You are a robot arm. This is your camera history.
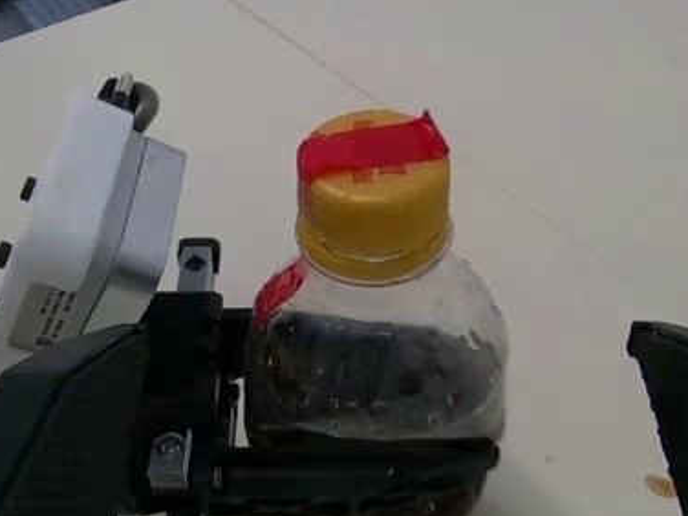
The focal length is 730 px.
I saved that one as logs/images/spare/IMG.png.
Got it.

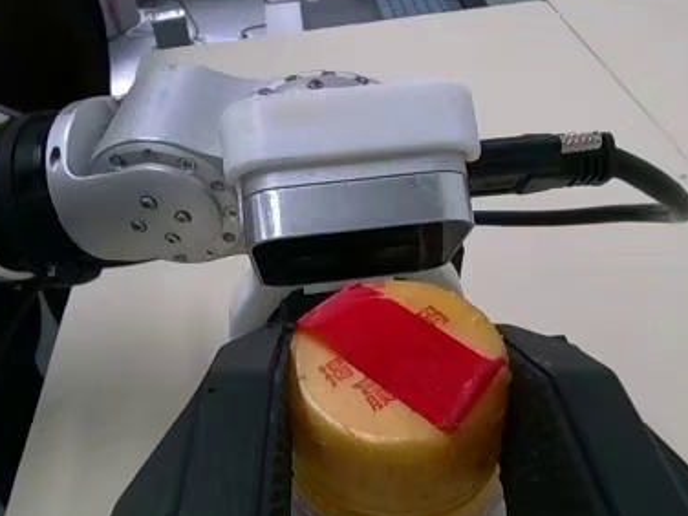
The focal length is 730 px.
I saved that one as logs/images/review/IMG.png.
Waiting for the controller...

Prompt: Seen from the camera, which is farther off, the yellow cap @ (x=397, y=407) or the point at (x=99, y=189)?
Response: The point at (x=99, y=189).

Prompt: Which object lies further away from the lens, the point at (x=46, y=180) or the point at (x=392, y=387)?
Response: The point at (x=46, y=180).

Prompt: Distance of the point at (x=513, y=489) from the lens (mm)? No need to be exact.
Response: 86 millimetres.

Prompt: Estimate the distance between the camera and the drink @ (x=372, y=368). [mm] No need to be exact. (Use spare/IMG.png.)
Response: 162 millimetres.

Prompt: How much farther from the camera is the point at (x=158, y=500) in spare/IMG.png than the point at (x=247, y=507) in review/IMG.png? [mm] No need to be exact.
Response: 108 millimetres.

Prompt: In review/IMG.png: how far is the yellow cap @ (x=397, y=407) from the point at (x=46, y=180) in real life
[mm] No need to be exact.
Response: 185 millimetres.

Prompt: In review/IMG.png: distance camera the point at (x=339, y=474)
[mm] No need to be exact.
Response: 83 millimetres.

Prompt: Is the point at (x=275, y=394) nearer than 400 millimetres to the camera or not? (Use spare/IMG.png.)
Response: Yes.

